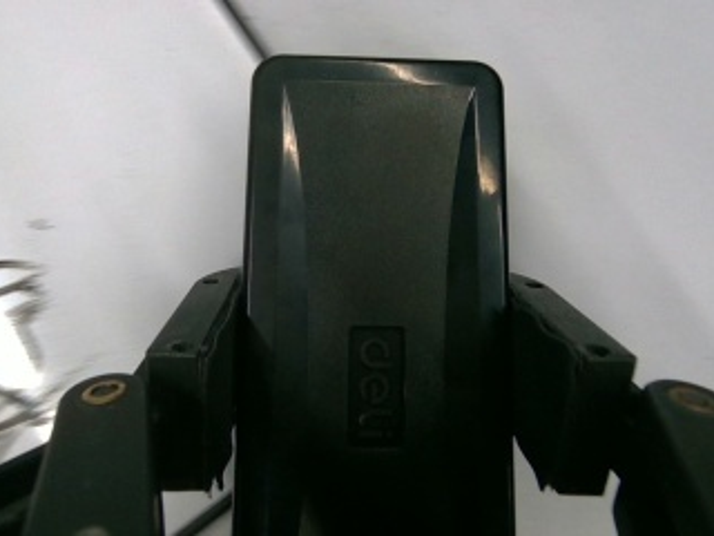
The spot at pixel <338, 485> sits 75 millimetres from the camera.
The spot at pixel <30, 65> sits 108 millimetres from the camera.
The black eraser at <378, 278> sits 78 millimetres from the camera.
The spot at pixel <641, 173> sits 148 millimetres from the camera.
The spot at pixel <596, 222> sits 142 millimetres from the camera.
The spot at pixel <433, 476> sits 76 millimetres from the camera.
